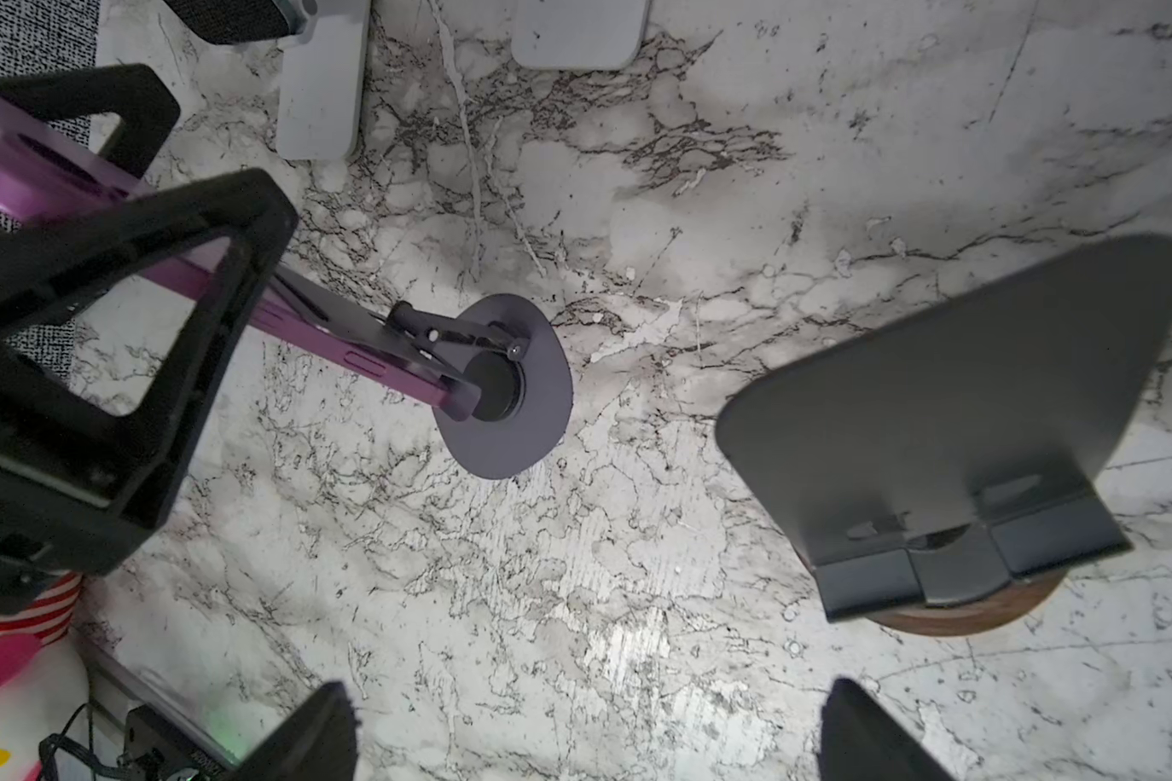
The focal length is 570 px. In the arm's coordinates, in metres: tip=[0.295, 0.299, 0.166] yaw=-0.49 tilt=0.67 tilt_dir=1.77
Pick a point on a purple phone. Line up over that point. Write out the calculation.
Purple phone: pixel (355, 356)
Where the gripper would land: (759, 544)
Gap right in the picture: about -0.108 m
Gap up in the picture: about 0.066 m
Picture right, in the arm's axes = (cos(yaw), sin(yaw)) = (cos(-0.49), sin(-0.49)) = (0.882, -0.471)
Picture up, in the arm's axes = (-sin(yaw), cos(yaw)) = (0.471, 0.882)
Move = gap right * picture right + gap up * picture up = -0.108 * (0.882, -0.471) + 0.066 * (0.471, 0.882) = (-0.064, 0.109) m
Goal = tip + move = (0.295, 0.299) + (-0.064, 0.109) = (0.231, 0.408) m
Distance to move = sqrt((-0.064)^2 + 0.109^2) = 0.126 m
Lined up before moving (within 0.02 m)? 0.126 >= 0.02, so no
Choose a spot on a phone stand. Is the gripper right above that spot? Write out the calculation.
Phone stand: pixel (523, 442)
Where the gripper would land: (759, 544)
Gap right in the picture: about -0.113 m
Gap up in the picture: about 0.037 m
Picture right, in the arm's axes = (cos(yaw), sin(yaw)) = (cos(-0.49), sin(-0.49)) = (0.882, -0.471)
Picture up, in the arm's axes = (-sin(yaw), cos(yaw)) = (0.471, 0.882)
Move = gap right * picture right + gap up * picture up = -0.113 * (0.882, -0.471) + 0.037 * (0.471, 0.882) = (-0.082, 0.086) m
Goal = tip + move = (0.295, 0.299) + (-0.082, 0.086) = (0.213, 0.385) m
Distance to move = sqrt((-0.082)^2 + 0.086^2) = 0.119 m
Lined up (within 0.02 m)? 0.119 >= 0.02, so no
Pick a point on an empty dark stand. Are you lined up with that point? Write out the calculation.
Empty dark stand: pixel (959, 386)
Where the gripper would land: (759, 544)
Gap right in the picture: about 0.055 m
Gap up in the picture: about 0.053 m
Picture right, in the arm's axes = (cos(yaw), sin(yaw)) = (cos(-0.49), sin(-0.49)) = (0.882, -0.471)
Picture up, in the arm's axes = (-sin(yaw), cos(yaw)) = (0.471, 0.882)
Move = gap right * picture right + gap up * picture up = 0.055 * (0.882, -0.471) + 0.053 * (0.471, 0.882) = (0.073, 0.021) m
Goal = tip + move = (0.295, 0.299) + (0.073, 0.021) = (0.368, 0.320) m
Distance to move = sqrt(0.073^2 + 0.021^2) = 0.076 m
Lined up (within 0.02 m)? 0.076 >= 0.02, so no
